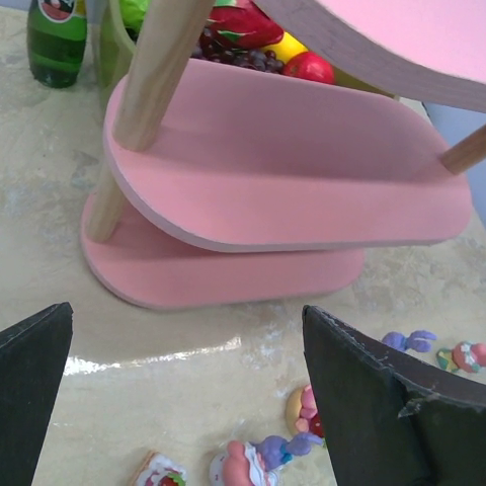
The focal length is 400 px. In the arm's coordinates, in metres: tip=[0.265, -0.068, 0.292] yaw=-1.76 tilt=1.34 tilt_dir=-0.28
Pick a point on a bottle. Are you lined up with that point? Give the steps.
Bottle: pixel (57, 24)
Spot straight below the gripper: (90, 396)
Offset right in the picture ≈ -0.098 m
Offset up in the picture ≈ 0.372 m
Picture right, in the arm's axes = (cos(yaw), sin(yaw)) = (cos(-1.76), sin(-1.76)) = (-0.188, -0.982)
Picture up, in the arm's axes = (-sin(yaw), cos(yaw)) = (0.982, -0.188)
Move = offset right × picture right + offset up × picture up = -0.098 × (-0.188, -0.982) + 0.372 × (0.982, -0.188) = (0.384, 0.026) m
New position = tip + move = (0.265, -0.068) + (0.384, 0.026) = (0.649, -0.042) m
Length of the move = √(0.384² + 0.026²) = 0.385 m
Lined up (within 0.02 m)? 0.385 ≥ 0.02, so no
